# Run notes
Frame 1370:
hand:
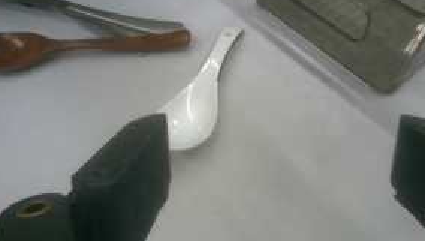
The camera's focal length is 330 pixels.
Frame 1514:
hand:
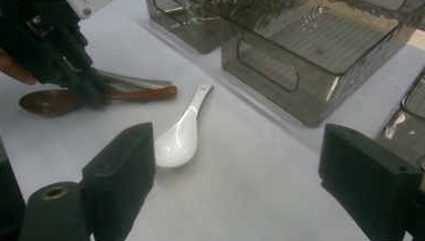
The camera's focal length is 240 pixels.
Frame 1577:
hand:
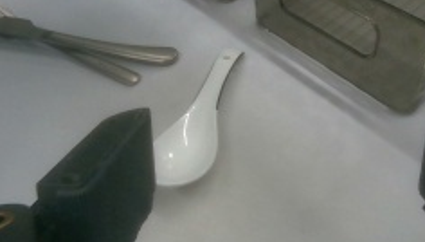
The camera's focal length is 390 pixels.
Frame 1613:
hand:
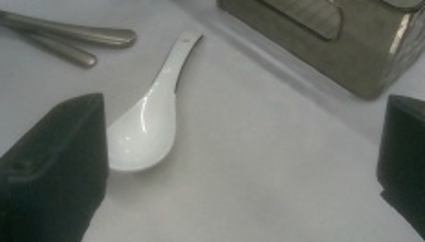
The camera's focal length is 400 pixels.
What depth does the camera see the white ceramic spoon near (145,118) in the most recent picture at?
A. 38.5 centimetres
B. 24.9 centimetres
B. 24.9 centimetres
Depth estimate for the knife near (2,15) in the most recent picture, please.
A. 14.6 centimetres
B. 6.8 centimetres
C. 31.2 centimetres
C. 31.2 centimetres
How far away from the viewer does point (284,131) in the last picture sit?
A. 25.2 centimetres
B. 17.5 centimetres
A. 25.2 centimetres
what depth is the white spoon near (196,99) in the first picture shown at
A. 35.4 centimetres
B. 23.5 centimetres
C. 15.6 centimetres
B. 23.5 centimetres
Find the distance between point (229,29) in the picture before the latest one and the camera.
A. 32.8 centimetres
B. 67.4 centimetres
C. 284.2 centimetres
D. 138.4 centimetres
A. 32.8 centimetres
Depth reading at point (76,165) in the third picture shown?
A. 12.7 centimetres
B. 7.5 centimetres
B. 7.5 centimetres
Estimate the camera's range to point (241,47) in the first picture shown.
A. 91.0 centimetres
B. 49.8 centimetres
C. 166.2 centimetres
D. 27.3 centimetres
D. 27.3 centimetres
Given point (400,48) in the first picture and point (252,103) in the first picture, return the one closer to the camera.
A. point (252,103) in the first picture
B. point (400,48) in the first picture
B. point (400,48) in the first picture
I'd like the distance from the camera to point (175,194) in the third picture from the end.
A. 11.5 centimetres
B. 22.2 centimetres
B. 22.2 centimetres
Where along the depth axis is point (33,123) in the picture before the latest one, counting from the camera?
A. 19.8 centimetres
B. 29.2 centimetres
B. 29.2 centimetres
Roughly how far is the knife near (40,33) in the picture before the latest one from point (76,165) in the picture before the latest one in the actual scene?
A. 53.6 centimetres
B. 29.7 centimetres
B. 29.7 centimetres
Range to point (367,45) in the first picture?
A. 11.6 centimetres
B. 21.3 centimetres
B. 21.3 centimetres
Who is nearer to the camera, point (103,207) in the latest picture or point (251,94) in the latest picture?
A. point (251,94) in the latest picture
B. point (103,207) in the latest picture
B. point (103,207) in the latest picture
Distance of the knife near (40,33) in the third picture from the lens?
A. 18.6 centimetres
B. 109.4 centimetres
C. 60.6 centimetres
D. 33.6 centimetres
D. 33.6 centimetres
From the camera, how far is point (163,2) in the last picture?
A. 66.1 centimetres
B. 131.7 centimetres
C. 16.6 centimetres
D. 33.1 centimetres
D. 33.1 centimetres
